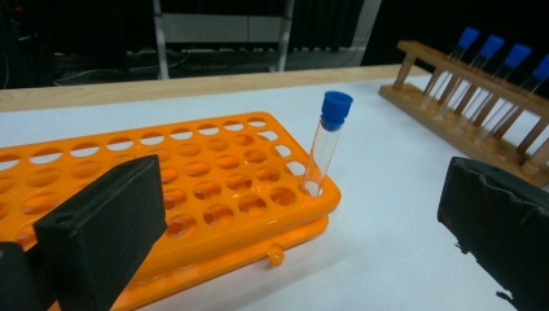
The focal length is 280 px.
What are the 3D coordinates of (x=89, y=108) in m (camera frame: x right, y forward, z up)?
(-0.211, 0.319, 0.055)

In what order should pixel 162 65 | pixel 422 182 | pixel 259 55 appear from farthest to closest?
pixel 259 55, pixel 162 65, pixel 422 182

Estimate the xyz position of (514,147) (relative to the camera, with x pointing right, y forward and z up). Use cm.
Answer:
(30.8, 35.7, 1.1)

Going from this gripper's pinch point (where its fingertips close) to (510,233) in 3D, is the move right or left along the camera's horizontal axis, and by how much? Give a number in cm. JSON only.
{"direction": "right", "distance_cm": 4.5}

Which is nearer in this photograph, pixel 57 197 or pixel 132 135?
pixel 57 197

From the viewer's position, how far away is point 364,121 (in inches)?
15.18

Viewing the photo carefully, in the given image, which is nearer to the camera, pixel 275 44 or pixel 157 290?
pixel 157 290

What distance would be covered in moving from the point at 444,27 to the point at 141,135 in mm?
1303

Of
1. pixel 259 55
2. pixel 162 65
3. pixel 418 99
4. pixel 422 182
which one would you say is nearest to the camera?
pixel 422 182

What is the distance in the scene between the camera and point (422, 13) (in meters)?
1.21

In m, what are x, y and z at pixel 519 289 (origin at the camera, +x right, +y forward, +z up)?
(0.055, 0.063, -0.030)

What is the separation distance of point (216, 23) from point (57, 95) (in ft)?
4.68

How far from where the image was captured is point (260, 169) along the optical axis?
0.685ft

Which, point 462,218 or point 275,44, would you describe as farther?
point 275,44

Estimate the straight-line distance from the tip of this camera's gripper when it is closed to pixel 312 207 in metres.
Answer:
0.08

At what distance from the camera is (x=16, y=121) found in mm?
283

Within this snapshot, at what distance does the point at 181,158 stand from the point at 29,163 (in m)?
0.10

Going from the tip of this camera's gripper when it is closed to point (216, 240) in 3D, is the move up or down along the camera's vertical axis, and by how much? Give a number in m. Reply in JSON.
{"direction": "down", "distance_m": 0.040}

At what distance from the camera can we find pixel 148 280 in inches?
6.10

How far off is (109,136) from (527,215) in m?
0.24

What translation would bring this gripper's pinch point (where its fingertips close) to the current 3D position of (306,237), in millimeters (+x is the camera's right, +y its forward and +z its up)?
(13, 91, -52)

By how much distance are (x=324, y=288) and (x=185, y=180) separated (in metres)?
0.12

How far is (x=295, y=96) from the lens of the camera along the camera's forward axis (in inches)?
16.31

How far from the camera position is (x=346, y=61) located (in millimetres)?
2411

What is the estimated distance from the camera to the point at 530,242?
0.06 metres

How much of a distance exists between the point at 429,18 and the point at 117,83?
126.5 centimetres

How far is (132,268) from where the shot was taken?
71 millimetres
